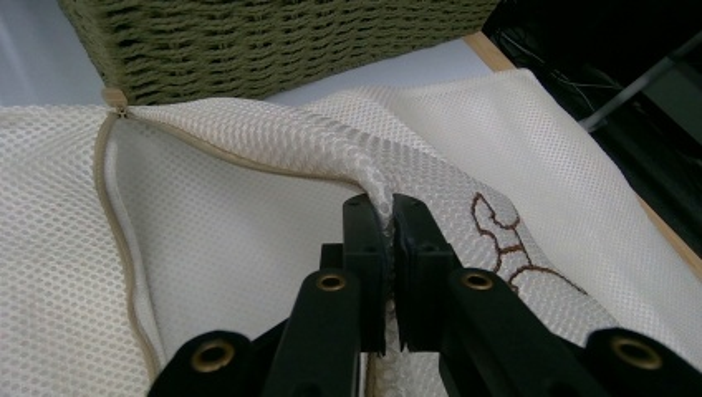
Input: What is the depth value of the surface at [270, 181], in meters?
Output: Its depth is about 0.228 m.
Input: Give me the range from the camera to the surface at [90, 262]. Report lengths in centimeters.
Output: The surface at [90, 262] sits about 18.5 cm away.
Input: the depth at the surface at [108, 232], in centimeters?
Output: I'd estimate 19.3 cm.
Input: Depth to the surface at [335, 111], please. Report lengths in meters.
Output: 0.282 m or so.
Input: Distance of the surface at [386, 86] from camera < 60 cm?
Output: Yes
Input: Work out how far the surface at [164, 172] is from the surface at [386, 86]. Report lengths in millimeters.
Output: About 194 mm, straight-line.
